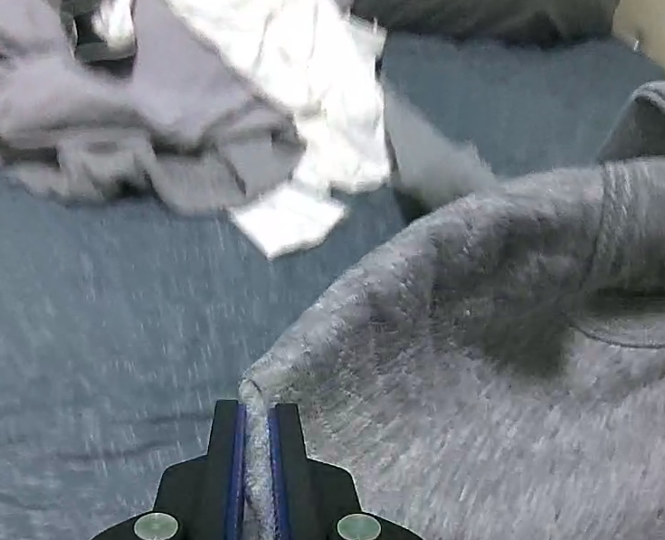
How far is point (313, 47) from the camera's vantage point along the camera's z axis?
594 millimetres

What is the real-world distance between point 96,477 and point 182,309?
6.07 inches

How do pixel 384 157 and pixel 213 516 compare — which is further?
pixel 384 157

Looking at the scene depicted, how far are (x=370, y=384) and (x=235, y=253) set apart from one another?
0.367 m

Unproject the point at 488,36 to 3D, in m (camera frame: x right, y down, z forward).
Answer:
(0.298, -0.425, 0.943)

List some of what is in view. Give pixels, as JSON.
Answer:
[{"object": "grey sweatshirt", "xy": [568, 376]}]

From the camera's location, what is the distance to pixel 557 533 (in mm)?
125

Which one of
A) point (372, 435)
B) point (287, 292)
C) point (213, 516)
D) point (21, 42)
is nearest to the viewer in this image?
point (213, 516)

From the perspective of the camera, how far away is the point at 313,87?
23.11 inches

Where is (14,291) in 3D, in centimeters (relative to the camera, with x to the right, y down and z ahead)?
(-25.5, 1.8, 39.9)

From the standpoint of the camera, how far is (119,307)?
0.416 metres

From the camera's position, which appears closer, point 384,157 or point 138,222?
point 138,222

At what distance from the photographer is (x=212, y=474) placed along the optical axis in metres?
0.088

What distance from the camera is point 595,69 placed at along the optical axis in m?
0.972

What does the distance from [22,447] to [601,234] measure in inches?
13.94

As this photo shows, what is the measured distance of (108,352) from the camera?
38.7 centimetres

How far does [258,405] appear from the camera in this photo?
0.122 metres
